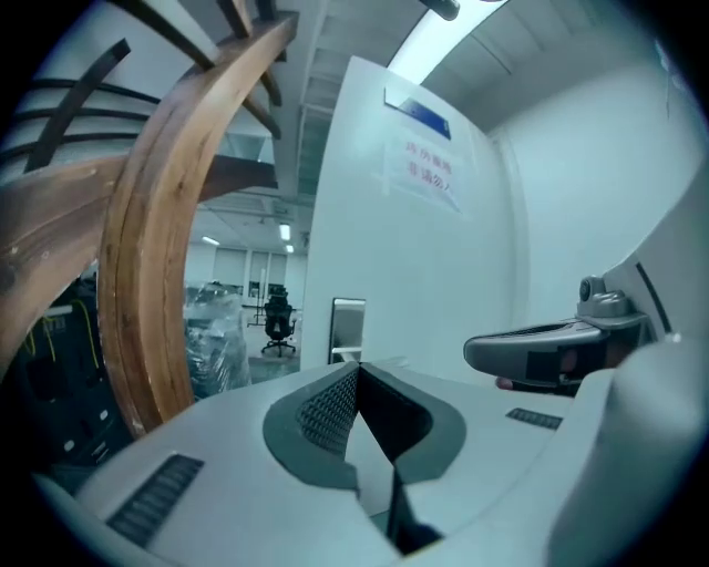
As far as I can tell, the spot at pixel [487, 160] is 0.541 m from the camera.
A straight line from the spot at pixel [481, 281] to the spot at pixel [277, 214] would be 3.217 m long.
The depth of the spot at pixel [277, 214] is 2.784 m.
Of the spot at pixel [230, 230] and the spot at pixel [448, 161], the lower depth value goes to the spot at pixel [448, 161].
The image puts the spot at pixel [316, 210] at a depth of 0.303 m.
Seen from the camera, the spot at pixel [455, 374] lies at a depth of 0.465 m.
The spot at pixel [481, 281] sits 0.494 m from the camera.
